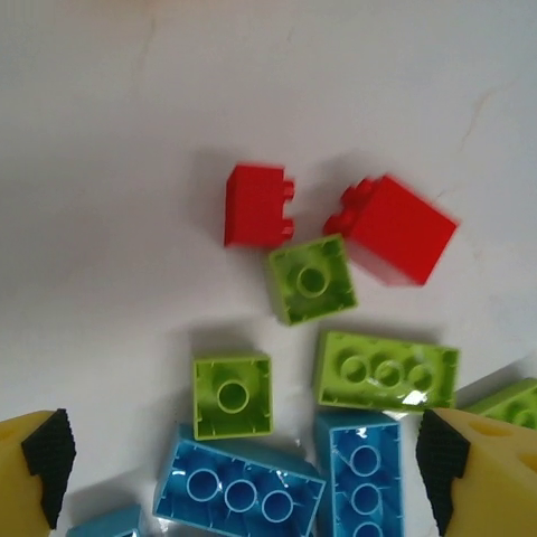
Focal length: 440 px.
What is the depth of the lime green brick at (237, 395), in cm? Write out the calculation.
Physical span ≈ 3.1 cm
Opposite edges: (194, 397), (271, 395)
Apparent span = √((271 − 194)² + (397 − 395)²) = 77 px
Distance = focal length × physical span ÷ apparent span = 440 × 3.1 ÷ 77 = 17.7 cm
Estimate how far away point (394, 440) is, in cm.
18.4
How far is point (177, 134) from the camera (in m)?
0.198
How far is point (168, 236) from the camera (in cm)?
19.6
